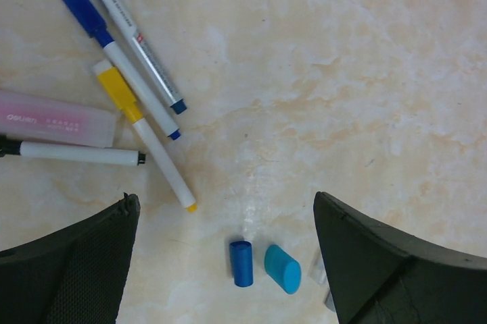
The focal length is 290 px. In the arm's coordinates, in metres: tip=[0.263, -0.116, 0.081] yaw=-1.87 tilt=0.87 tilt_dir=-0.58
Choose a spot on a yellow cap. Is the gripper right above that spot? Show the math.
Yellow cap: pixel (111, 80)
Spot straight below the gripper: (199, 184)
Offset right in the image ≈ -0.058 m
Offset up in the image ≈ 0.068 m
Image right, in the arm's axes = (cos(yaw), sin(yaw)) = (cos(-1.87), sin(-1.87)) = (-0.295, -0.956)
Image up, in the arm's axes = (-sin(yaw), cos(yaw)) = (0.956, -0.295)
Move = offset right × image right + offset up × image up = -0.058 × (-0.295, -0.956) + 0.068 × (0.956, -0.295) = (0.082, 0.035) m
Goal = tip + move = (0.263, -0.116) + (0.082, 0.035) = (0.345, -0.081) m
Length of the move = √(0.082² + 0.035²) = 0.089 m
Lined up (within 0.02 m)? 0.089 ≥ 0.02, so no
